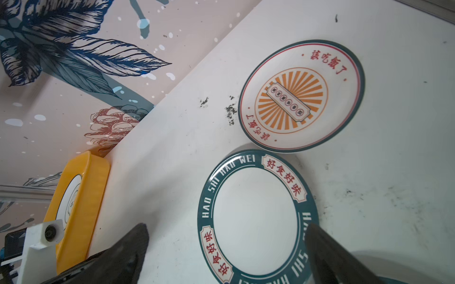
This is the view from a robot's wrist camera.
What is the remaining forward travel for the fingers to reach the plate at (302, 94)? 188 mm.
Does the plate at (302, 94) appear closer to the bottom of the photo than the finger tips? No.
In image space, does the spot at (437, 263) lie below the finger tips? Yes.
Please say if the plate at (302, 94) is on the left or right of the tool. Right.
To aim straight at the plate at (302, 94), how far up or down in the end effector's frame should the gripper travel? 35 mm up.
